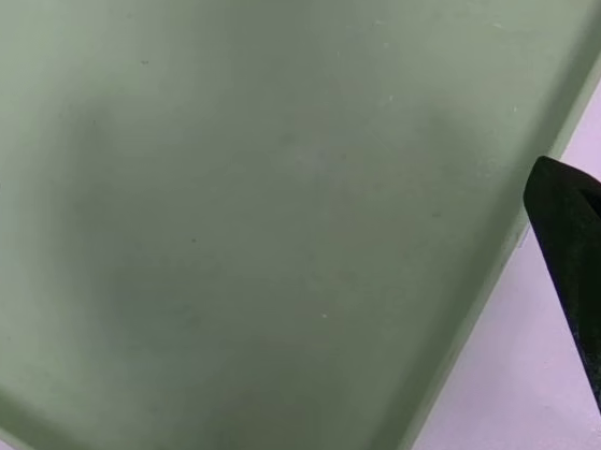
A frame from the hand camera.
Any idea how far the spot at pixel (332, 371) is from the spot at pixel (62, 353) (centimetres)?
7.5
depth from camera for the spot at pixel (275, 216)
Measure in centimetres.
19.4
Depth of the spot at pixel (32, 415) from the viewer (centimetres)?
19.0
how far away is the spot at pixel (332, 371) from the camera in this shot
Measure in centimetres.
18.9
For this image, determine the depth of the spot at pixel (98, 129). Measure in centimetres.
19.9
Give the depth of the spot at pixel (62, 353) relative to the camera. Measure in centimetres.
19.2
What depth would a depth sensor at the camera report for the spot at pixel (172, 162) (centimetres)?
19.7
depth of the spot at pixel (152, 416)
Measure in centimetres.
18.9
